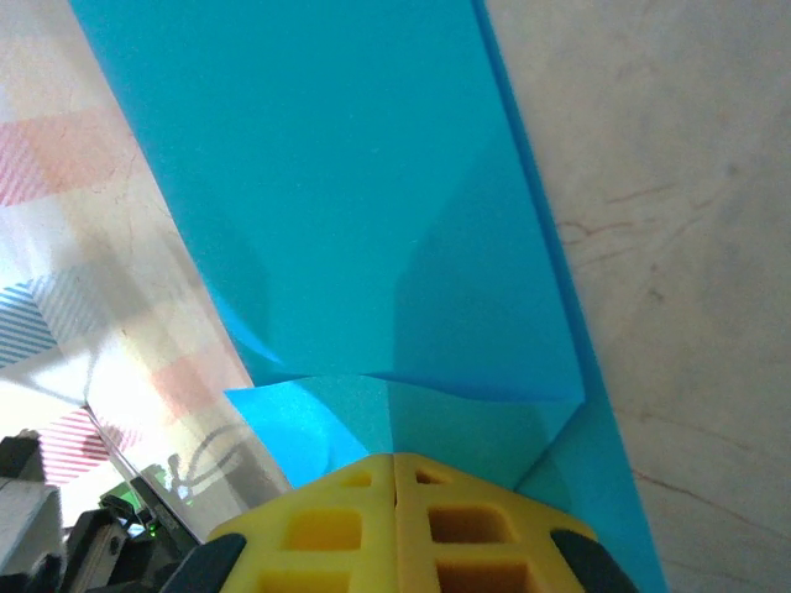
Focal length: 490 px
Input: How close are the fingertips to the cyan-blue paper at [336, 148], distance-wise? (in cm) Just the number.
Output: 6.2
